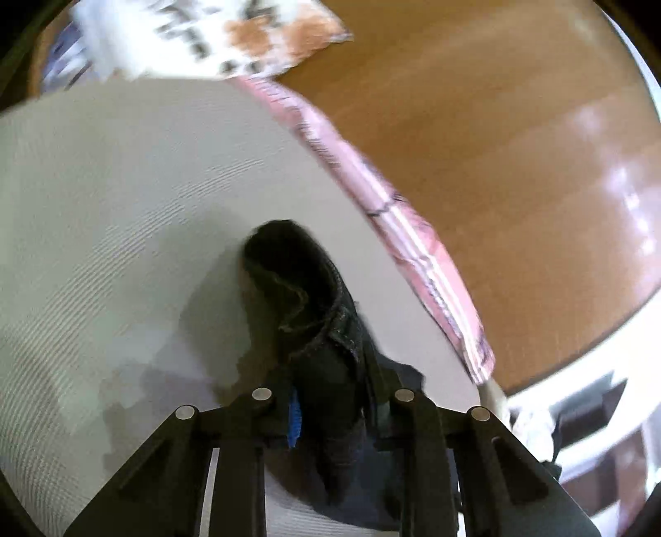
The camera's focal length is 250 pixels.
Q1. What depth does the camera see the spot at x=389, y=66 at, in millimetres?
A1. About 452 mm.

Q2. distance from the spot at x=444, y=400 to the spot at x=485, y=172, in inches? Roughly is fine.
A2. It's about 22 in.

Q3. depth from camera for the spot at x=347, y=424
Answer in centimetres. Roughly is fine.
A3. It's roughly 9 cm from the lens.

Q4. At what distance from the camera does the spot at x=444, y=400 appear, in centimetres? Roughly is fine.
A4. Roughly 45 cm from the viewpoint.

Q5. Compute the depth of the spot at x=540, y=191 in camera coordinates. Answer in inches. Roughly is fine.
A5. Estimated at 20 in.

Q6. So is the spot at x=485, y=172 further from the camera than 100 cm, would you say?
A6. No

